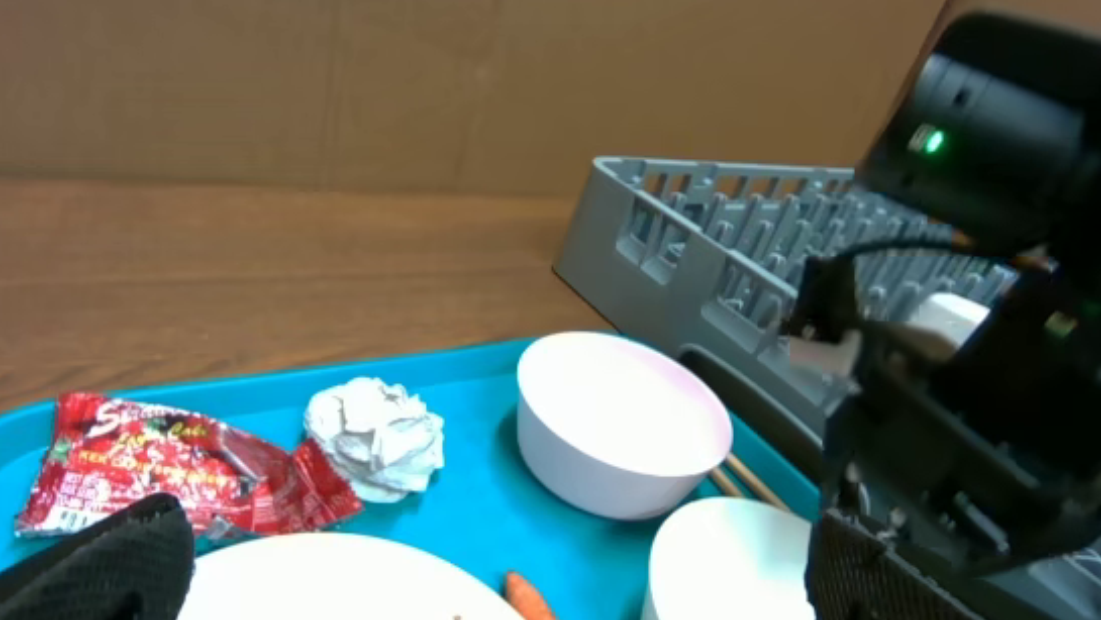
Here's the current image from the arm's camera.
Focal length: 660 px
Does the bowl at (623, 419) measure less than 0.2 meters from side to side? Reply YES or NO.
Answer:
YES
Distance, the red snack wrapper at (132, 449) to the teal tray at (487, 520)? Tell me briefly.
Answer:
Around 0.163 meters, point to point.
